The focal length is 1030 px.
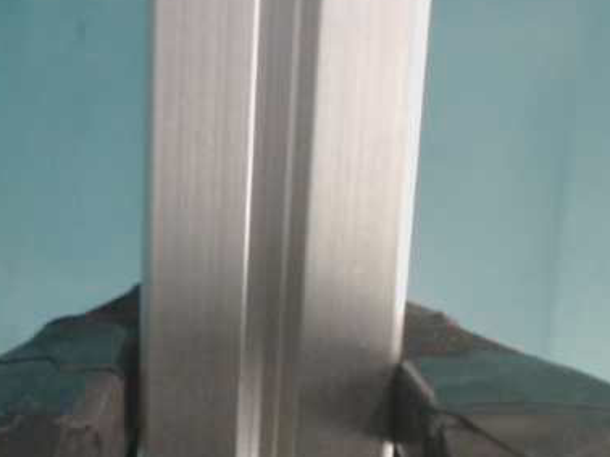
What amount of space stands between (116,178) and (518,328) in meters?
0.19

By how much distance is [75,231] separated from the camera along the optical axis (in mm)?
441

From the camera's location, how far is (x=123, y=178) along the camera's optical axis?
0.44 metres

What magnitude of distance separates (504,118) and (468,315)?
88mm

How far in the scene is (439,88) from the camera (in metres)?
0.44

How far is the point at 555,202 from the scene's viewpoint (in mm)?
455

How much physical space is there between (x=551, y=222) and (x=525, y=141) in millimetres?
38

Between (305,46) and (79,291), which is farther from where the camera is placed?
(79,291)

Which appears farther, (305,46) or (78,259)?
(78,259)

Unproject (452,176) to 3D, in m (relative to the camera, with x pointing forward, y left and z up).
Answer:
(0.450, -0.064, 0.022)

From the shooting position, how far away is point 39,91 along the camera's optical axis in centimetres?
42.9

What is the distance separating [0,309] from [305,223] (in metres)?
0.35

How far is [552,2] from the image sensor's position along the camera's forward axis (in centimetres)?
43.8

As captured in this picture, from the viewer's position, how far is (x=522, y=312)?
463mm

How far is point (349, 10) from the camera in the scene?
0.374 ft

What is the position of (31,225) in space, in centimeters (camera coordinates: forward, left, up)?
(43.9, 11.8, 0.1)

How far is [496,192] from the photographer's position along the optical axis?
0.45 meters

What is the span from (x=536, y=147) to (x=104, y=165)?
0.613 ft

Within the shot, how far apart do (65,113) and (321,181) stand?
13.15 inches

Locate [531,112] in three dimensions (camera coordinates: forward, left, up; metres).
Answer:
(0.447, -0.098, 0.050)

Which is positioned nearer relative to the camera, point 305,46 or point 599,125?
point 305,46
